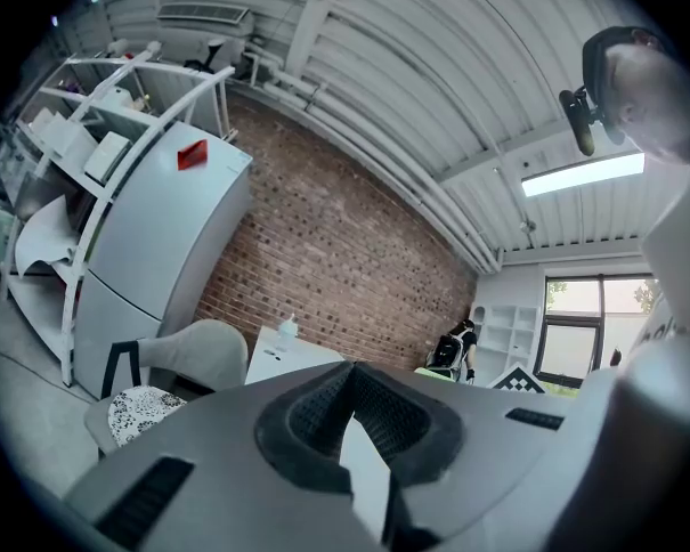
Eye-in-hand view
In this image, the depth of the spot at (238,323) is roughly 1.18 m.
In this image, the depth of the spot at (251,135) is roughly 1.22 m.
In this image, the depth of the spot at (376,197) is roughly 1.76 m.
In this image, the depth of the spot at (483,199) is roughly 1.72 m.
In this image, the depth of the spot at (245,237) is roughly 1.23 m.
In this image, the depth of the spot at (347,257) is roughly 1.59 m.
